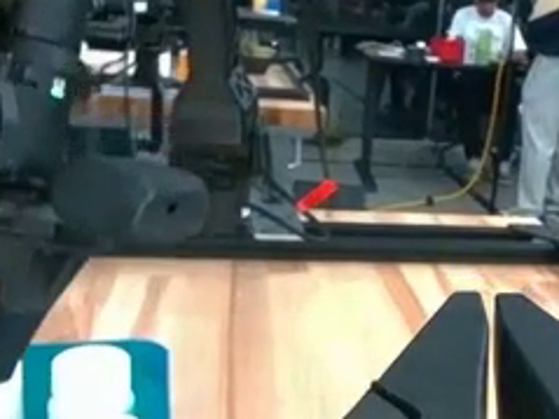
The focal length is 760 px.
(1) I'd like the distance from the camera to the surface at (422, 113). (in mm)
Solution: 4031 mm
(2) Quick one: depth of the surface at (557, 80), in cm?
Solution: 310.5 cm
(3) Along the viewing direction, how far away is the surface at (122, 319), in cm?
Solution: 62.0 cm
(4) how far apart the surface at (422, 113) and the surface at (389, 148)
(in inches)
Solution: 13.2 in
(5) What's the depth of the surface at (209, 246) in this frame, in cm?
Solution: 75.7 cm
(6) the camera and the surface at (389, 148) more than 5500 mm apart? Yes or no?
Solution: No
